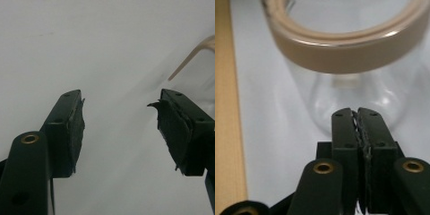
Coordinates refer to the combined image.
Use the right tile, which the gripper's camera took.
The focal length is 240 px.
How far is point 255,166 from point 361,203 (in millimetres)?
110

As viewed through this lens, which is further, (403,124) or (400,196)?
(403,124)

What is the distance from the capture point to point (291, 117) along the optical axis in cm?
18.7

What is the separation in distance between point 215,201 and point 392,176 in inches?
5.70

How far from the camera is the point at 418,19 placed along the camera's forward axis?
0.303 feet

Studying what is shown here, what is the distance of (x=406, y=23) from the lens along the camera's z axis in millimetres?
91

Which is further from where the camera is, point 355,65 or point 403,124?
point 403,124

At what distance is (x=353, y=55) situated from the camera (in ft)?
0.31

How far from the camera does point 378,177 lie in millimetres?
74

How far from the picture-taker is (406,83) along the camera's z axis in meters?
0.19

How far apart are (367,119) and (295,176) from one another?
0.289 feet

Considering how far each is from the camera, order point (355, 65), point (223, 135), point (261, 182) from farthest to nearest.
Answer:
1. point (223, 135)
2. point (261, 182)
3. point (355, 65)

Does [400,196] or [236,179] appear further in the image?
[236,179]

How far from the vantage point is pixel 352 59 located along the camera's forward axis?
9.7 cm

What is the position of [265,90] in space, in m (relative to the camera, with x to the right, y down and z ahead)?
(-0.047, -0.014, 0.205)

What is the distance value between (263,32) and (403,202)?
0.22 metres

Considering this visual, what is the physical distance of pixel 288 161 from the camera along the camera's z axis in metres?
0.17

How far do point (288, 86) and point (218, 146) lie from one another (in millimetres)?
72

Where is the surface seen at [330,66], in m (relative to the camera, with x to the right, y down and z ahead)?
(0.003, -0.017, 0.102)

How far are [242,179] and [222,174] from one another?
18 mm

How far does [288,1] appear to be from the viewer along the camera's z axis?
4.75 inches

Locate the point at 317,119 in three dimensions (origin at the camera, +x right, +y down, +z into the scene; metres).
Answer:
(-0.003, 0.009, 0.178)

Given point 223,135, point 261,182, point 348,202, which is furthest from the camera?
point 223,135
